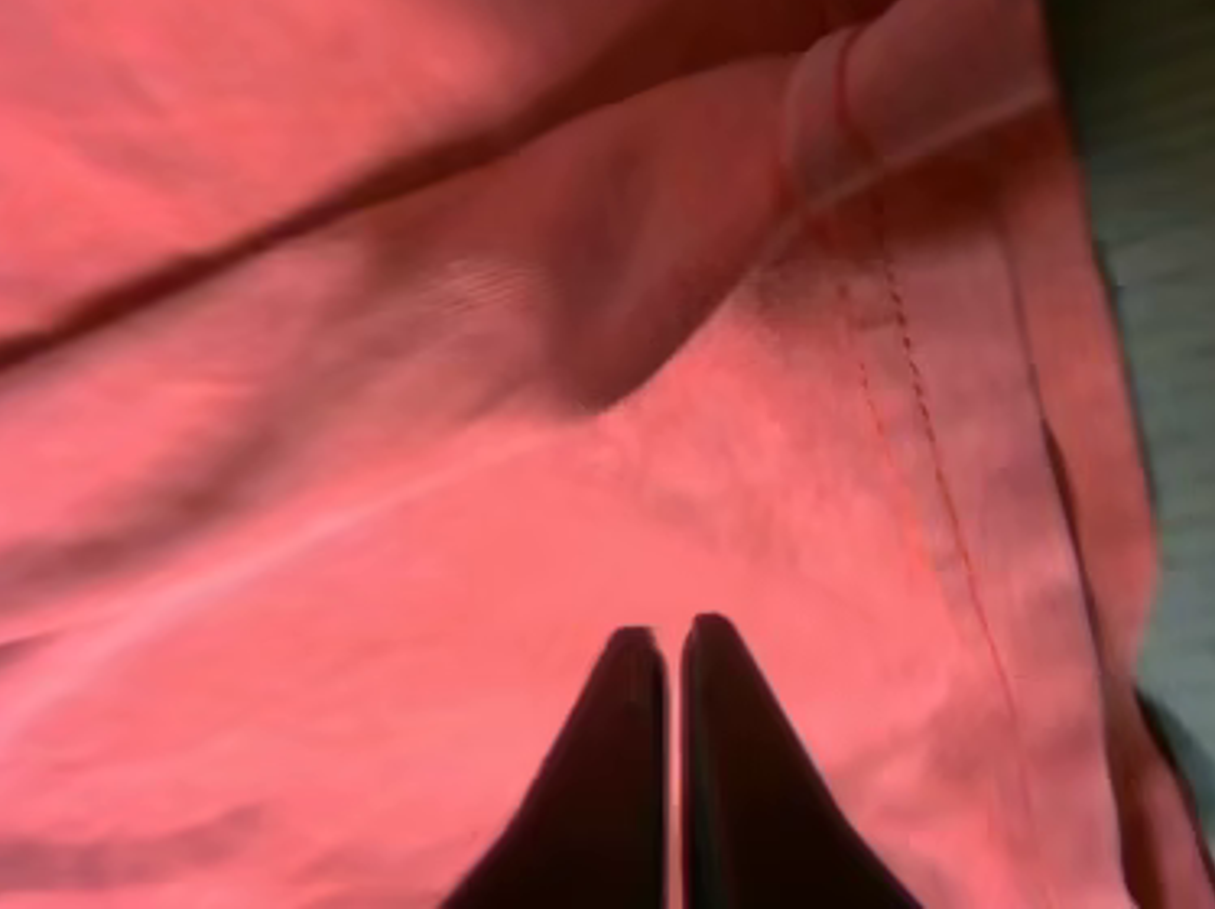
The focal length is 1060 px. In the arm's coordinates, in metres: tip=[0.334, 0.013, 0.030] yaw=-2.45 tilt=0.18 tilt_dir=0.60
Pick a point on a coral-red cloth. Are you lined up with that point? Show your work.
Coral-red cloth: at (255, 124)
Going straight down, the gripper lands at: (729, 458)
Error right in the picture ≈ -0.059 m
Error up in the picture ≈ 0.040 m
Picture right, in the arm's axes = (cos(yaw), sin(yaw)) = (cos(-2.45), sin(-2.45)) = (-0.770, -0.638)
Picture up, in the arm's axes = (-sin(yaw), cos(yaw)) = (0.638, -0.770)
Move = error right × picture right + error up × picture up = -0.059 × (-0.770, -0.638) + 0.040 × (0.638, -0.770) = (0.071, 0.007) m
Goal = tip + move = (0.334, 0.013) + (0.071, 0.007) = (0.405, 0.020) m
Length of the move = √(0.071² + 0.007²) = 0.071 m
Lined up (within 0.02 m)? 0.071 ≥ 0.02, so no
